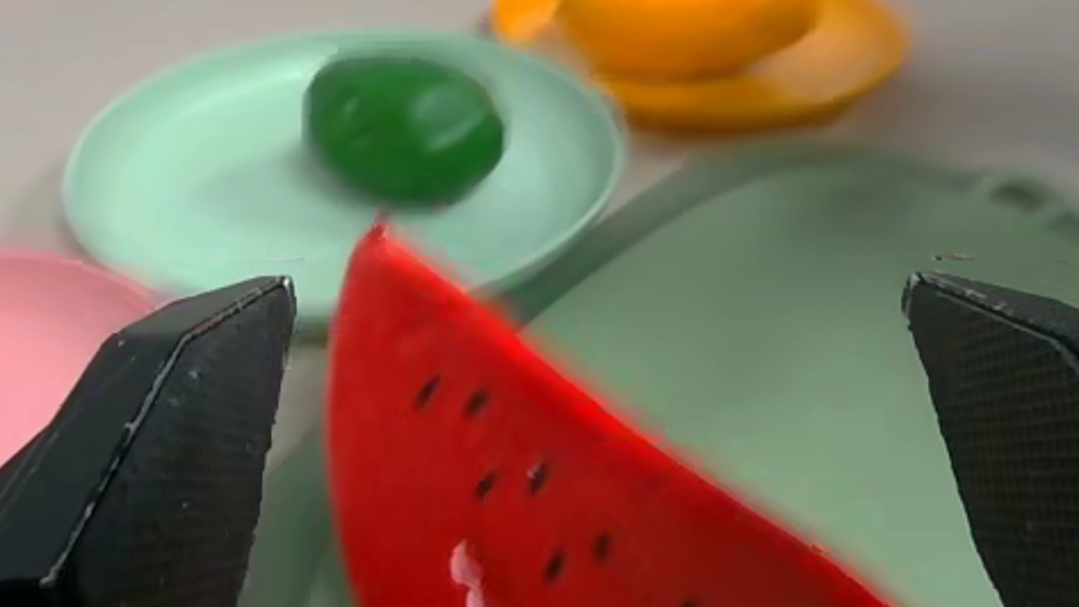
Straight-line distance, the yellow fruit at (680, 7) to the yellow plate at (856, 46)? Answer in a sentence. Taking depth into account, the yellow fruit at (680, 7) and the yellow plate at (856, 46) are 9.9 cm apart.
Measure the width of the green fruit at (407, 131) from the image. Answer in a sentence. The real width of the green fruit at (407, 131) is roughly 6.8 cm.
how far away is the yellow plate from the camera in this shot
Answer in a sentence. The distance between the lens and the yellow plate is 41.7 cm.
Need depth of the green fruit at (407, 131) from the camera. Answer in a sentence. The green fruit at (407, 131) sits 30.2 cm from the camera.
